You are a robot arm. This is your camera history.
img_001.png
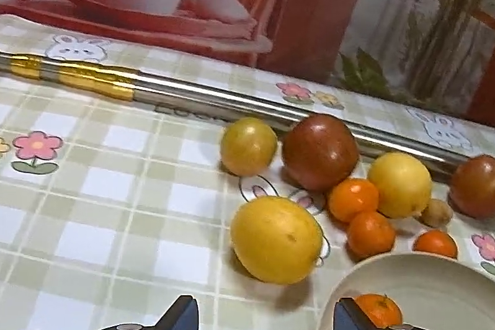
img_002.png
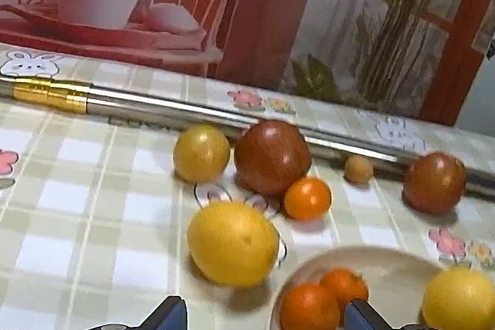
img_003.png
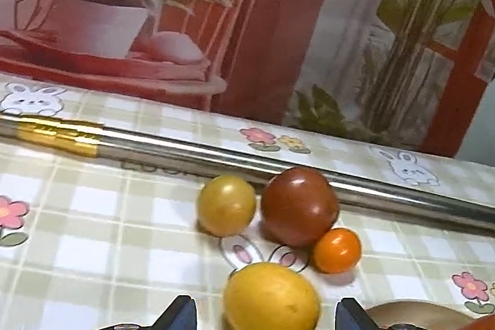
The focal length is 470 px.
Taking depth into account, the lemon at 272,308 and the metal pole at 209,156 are 179 millimetres apart.
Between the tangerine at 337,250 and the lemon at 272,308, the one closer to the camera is the lemon.
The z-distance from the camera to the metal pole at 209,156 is 391 millimetres.
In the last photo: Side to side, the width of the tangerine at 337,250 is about 38 millimetres.
